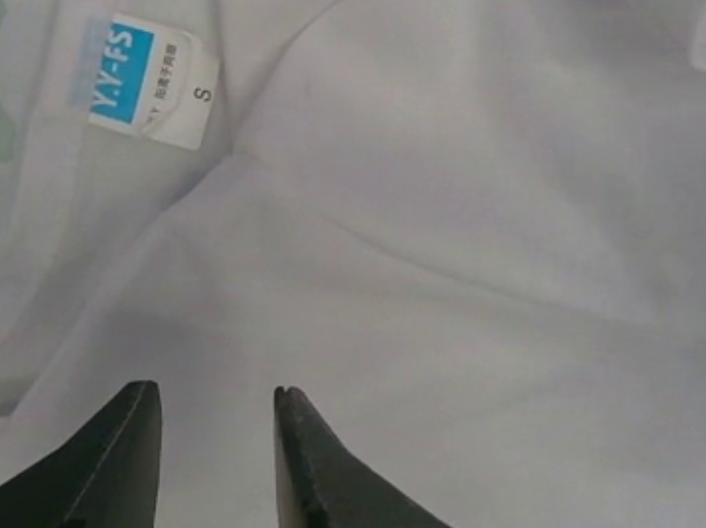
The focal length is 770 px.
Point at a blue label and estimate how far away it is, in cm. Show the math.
Pixel: (123, 62)
Edge pixels: (110, 117), (136, 28)
Size in the image = sqrt((136 - 110)^2 + (117 - 28)^2) = 93 px
Actual size: about 2.1 cm
Distance from the camera = focal length * actual size / size in the image = 770 * 2.1 / 93 = 17.4 cm
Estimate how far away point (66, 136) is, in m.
0.174
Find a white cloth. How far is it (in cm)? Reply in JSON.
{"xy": [535, 209], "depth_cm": 20.1}
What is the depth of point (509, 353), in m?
0.211
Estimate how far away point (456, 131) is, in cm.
19.1
